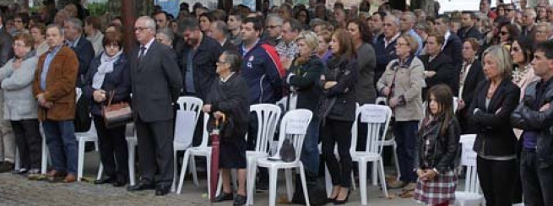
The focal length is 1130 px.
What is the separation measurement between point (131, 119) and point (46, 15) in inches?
350

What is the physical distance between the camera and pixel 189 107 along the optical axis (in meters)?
12.3

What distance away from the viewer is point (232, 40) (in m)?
13.3

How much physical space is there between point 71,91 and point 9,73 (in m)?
0.92

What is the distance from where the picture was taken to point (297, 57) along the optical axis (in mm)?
11105

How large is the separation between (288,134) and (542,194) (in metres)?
3.54

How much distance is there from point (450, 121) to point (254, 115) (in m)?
3.78

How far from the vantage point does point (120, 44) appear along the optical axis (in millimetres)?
12412

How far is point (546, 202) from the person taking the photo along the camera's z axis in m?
7.69

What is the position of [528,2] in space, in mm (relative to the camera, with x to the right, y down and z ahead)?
(7822, -3138, 35073)

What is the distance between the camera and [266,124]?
1137cm

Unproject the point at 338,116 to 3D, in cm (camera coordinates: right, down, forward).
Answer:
(59, 12, 1070)

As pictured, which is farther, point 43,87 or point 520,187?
point 43,87

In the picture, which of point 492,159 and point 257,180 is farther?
point 257,180

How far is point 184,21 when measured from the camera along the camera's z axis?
41.9 ft

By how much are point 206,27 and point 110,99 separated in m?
2.64

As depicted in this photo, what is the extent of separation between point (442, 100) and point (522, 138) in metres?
0.84

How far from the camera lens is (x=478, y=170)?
27.1ft

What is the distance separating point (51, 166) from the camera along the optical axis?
13.3m

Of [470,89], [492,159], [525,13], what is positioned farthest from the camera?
[525,13]

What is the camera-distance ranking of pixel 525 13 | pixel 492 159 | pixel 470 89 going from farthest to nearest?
1. pixel 525 13
2. pixel 470 89
3. pixel 492 159

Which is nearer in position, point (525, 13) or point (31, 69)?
point (31, 69)

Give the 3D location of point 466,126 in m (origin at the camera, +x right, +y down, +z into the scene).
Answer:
(2.03, 0.25, 12.08)
